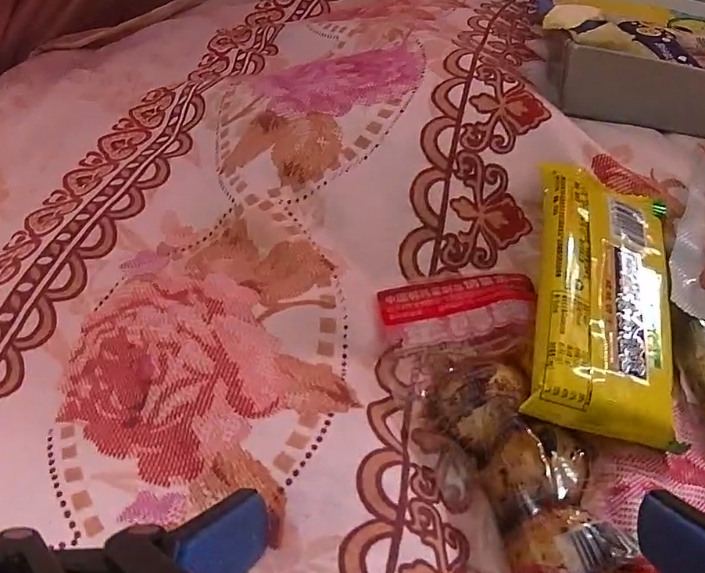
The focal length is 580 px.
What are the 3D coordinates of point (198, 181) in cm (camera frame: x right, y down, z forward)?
(-7.4, -5.0, 26.6)

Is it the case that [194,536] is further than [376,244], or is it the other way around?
[376,244]

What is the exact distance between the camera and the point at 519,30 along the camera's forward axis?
32.9cm

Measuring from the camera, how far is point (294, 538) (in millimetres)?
144

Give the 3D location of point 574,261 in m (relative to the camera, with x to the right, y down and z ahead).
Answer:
(0.074, -0.009, 0.183)

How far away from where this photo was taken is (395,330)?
20.8 centimetres

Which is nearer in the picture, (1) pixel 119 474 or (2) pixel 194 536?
(2) pixel 194 536

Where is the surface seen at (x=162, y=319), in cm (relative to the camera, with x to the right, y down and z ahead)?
(-6.9, 1.0, 20.1)

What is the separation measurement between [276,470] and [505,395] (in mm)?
71

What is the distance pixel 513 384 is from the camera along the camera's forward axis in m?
0.167

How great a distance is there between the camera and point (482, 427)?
0.164m

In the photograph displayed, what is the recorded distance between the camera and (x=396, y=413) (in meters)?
0.182

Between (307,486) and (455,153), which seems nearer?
(307,486)

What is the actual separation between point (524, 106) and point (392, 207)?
0.073 metres

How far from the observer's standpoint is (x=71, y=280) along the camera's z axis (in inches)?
8.62

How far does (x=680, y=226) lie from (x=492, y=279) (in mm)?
80

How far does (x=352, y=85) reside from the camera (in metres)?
0.254

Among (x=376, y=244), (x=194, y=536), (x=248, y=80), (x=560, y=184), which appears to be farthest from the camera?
(x=248, y=80)

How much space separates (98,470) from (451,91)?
0.660 feet

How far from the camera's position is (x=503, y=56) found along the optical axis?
0.269 m

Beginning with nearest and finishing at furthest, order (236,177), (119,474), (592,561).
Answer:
(592,561) → (119,474) → (236,177)

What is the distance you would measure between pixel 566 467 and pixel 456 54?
0.195 m

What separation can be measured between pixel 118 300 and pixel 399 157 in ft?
0.407
